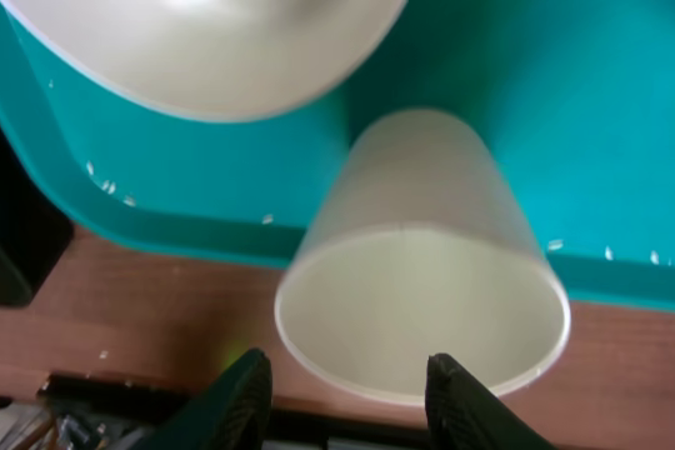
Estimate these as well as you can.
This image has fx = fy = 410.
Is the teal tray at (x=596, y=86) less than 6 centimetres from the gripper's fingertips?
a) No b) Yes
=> a
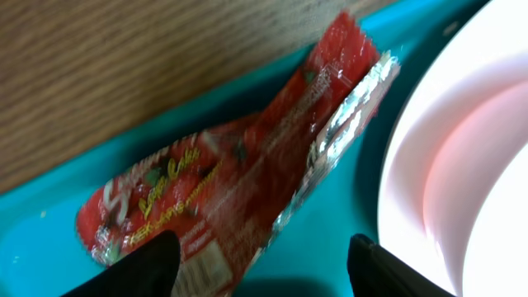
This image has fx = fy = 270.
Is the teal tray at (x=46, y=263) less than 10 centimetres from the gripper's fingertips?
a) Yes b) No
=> b
